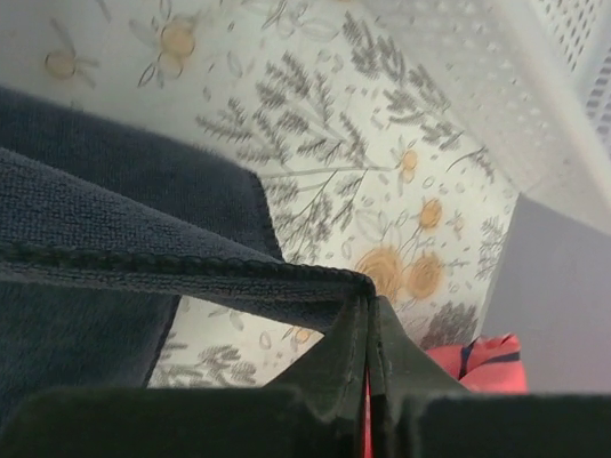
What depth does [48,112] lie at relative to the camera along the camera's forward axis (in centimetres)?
17.8

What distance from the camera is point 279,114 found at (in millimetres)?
228

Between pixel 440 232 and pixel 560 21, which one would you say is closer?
pixel 440 232

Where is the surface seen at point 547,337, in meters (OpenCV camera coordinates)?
(0.186, 0.083, 0.356)

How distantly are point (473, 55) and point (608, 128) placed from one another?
200 millimetres

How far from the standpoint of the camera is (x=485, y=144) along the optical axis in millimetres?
302

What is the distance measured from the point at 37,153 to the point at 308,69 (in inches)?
4.61

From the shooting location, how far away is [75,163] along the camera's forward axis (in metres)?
0.184

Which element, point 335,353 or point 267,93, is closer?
point 335,353

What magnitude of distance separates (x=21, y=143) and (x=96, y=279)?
72 millimetres

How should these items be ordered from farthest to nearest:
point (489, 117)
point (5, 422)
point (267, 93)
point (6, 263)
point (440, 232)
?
point (440, 232)
point (489, 117)
point (267, 93)
point (5, 422)
point (6, 263)

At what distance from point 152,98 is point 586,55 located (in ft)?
1.096

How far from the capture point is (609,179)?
8.14 inches

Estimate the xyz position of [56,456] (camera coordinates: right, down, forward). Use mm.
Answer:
(-16, 15, 34)

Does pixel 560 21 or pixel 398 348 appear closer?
pixel 398 348

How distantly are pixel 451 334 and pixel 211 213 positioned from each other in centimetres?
19.6

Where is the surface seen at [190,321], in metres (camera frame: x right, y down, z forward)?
(-0.048, 0.040, 0.218)

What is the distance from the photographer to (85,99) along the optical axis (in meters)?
0.185

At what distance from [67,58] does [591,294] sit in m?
0.351

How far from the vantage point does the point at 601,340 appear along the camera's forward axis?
32.8 cm

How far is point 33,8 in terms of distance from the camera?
174mm

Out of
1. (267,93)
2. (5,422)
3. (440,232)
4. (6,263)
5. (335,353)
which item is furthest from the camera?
(440,232)

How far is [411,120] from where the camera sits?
0.905 ft
